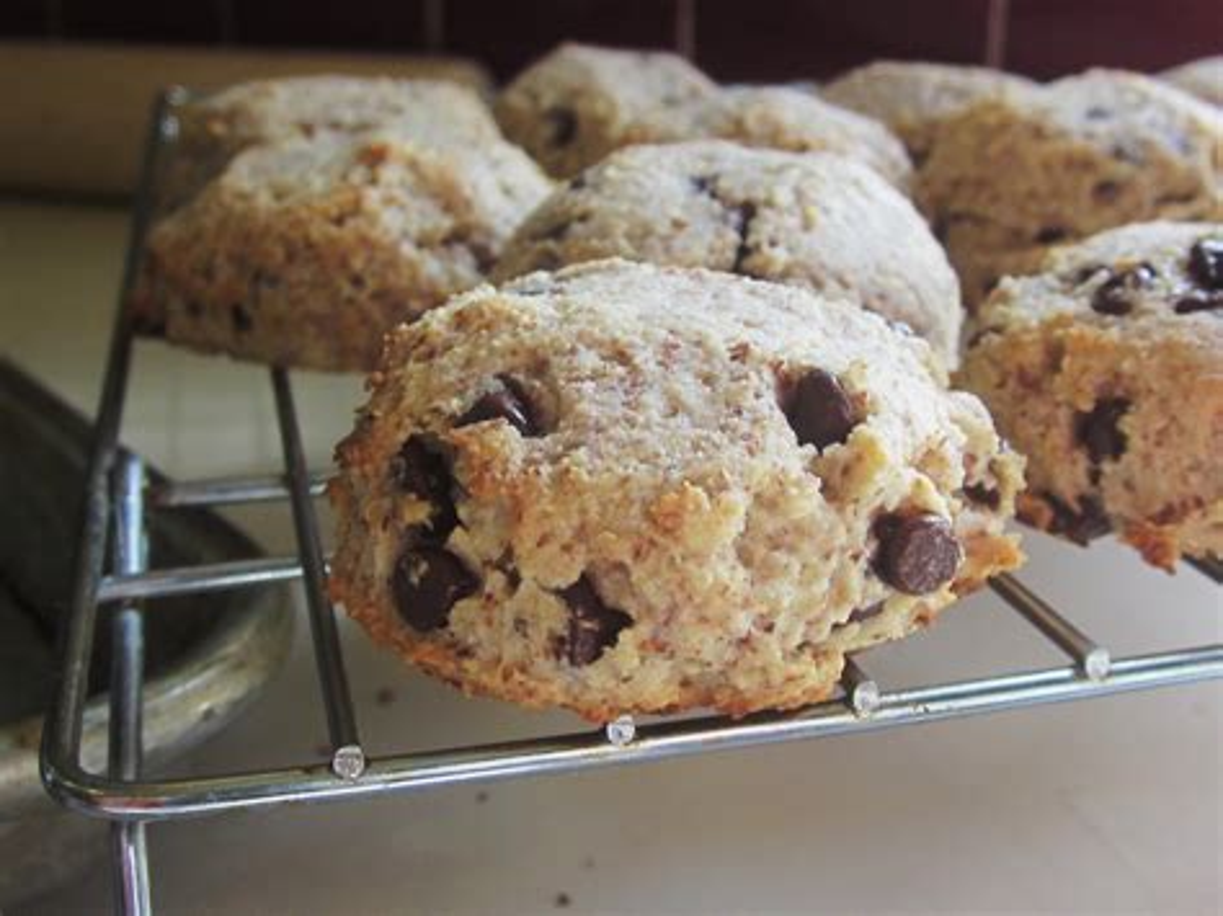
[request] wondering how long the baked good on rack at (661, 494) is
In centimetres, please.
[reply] 6.6
